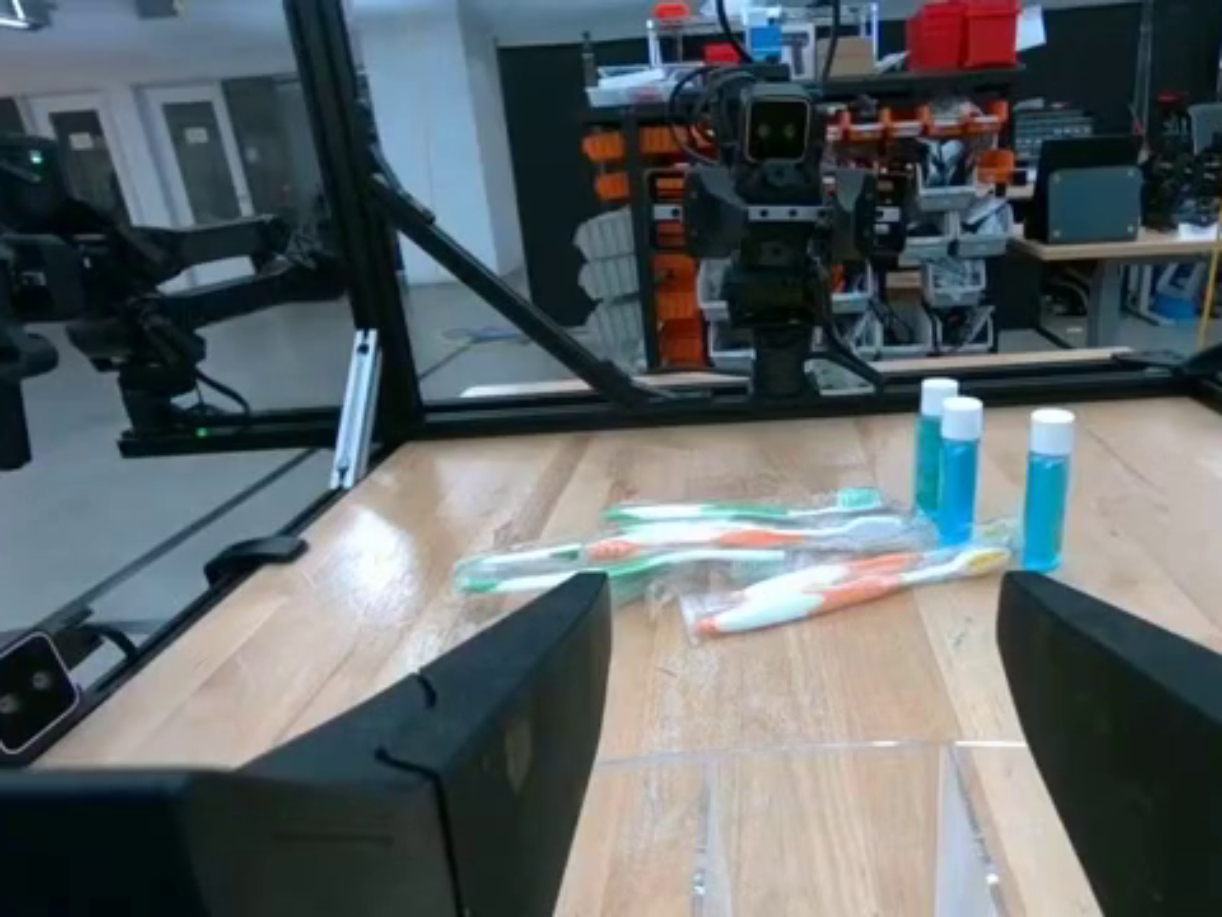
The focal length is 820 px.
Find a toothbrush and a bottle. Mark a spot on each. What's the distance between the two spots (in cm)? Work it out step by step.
Toothbrush: at (785, 602), depth ≈ 44.3 cm
Bottle: at (961, 411), depth ≈ 46.5 cm
Difference in the image plane ≈ 14.5 cm
Depth difference = 46.5 − 44.3 = 2.2 cm
Straight-line distance = √(difference in the image plane² + depth difference²) = √(14.5² + 2.2²) = 14.7 cm
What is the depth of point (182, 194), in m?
4.754
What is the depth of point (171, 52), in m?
4.570
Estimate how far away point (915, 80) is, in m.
2.095
